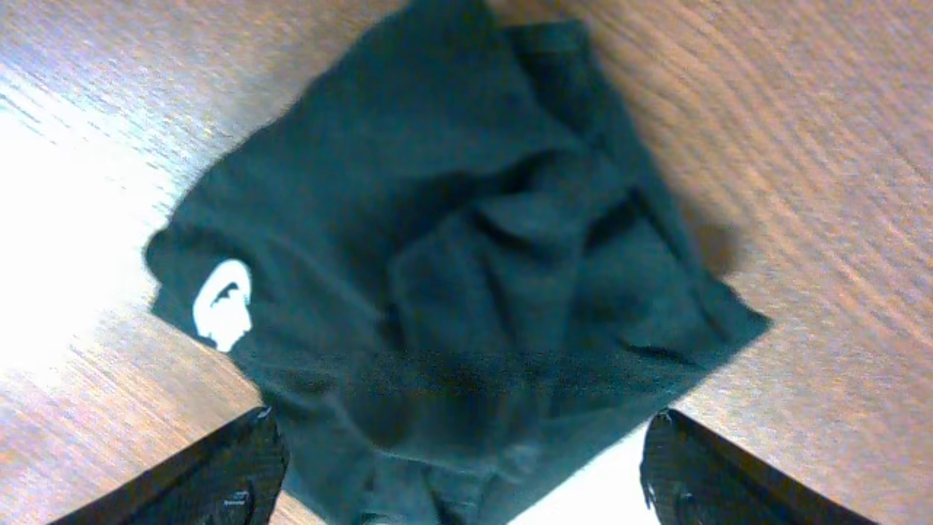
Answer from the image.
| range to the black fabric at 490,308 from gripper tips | 5.3 cm |
